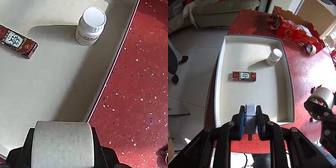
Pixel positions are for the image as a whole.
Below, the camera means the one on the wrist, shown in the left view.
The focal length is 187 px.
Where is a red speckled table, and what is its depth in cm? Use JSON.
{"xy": [166, 90], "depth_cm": 25.6}
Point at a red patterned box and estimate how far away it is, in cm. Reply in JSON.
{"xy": [15, 41], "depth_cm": 24.6}
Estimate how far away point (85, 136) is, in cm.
9.2
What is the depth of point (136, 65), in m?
0.263
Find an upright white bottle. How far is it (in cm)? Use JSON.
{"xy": [90, 26], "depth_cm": 20.5}
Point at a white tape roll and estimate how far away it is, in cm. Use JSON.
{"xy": [62, 159], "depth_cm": 8.4}
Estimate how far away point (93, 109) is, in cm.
21.6
